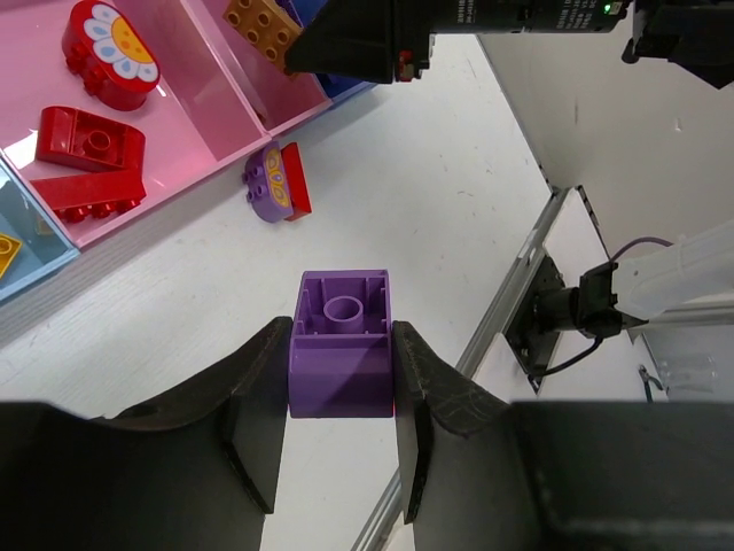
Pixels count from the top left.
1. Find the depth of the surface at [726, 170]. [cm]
About 70.0 centimeters.
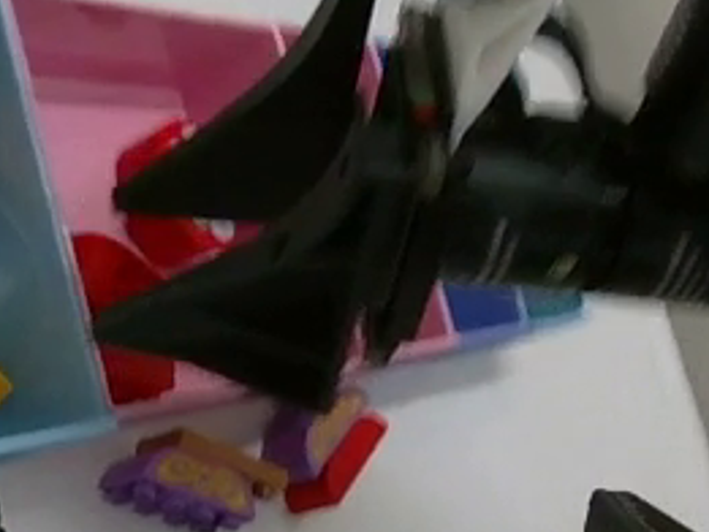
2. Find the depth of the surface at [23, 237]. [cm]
About 39.5 centimeters.
